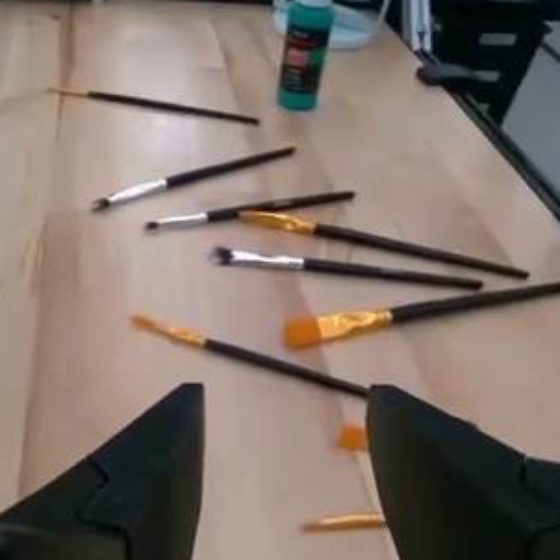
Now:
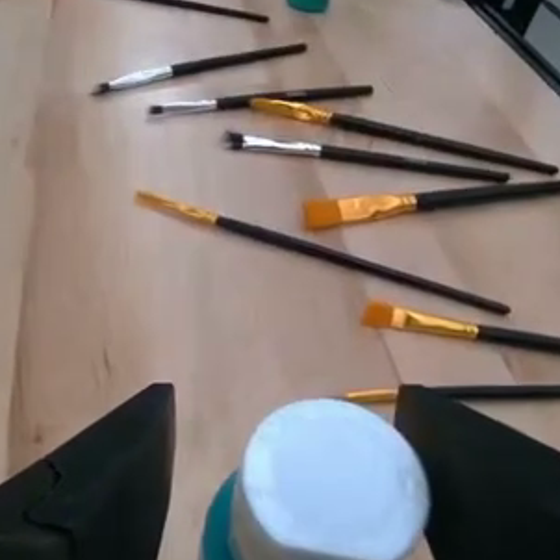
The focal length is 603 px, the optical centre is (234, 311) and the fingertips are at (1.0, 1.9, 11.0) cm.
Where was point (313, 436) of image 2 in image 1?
out of view
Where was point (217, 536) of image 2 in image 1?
out of view
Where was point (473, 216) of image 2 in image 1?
[447, 327]
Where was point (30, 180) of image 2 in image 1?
[34, 307]
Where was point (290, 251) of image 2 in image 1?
[273, 372]
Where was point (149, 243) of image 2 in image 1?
[142, 370]
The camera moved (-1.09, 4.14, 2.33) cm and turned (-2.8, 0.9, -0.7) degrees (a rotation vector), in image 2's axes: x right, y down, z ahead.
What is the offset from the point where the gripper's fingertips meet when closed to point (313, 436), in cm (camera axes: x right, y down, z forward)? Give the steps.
In image 1: out of view, so can't triangulate
Depth ≈ 8.7 cm
Right of the camera = (x − centre x) × depth / focal length = (313 − 234) × 8.7 / 603 = 1.1 cm
Down from the camera = (y − centre y) × depth / focal length = (436 − 311) × 8.7 / 603 = 1.8 cm
From the fingertips = (right, down, depth) − fingertips = (1.1, 1.8, 8.7) − (1.0, 1.9, 11.0) = (0.1, -0.1, -2.3) cm
Between the fingers? yes
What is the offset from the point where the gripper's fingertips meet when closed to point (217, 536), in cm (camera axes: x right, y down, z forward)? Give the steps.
In image 1: out of view, so can't triangulate
Depth ≈ 9.7 cm
Right of the camera = (x − centre x) × depth / focal length = (217 − 234) × 9.7 / 603 = -0.3 cm
Down from the camera = (y − centre y) × depth / focal length = (536 − 311) × 9.7 / 603 = 3.6 cm
From the fingertips = (right, down, depth) − fingertips = (-0.3, 3.6, 9.7) − (1.0, 1.9, 11.0) = (-1.3, 1.7, -1.3) cm
Between the fingers? maybe
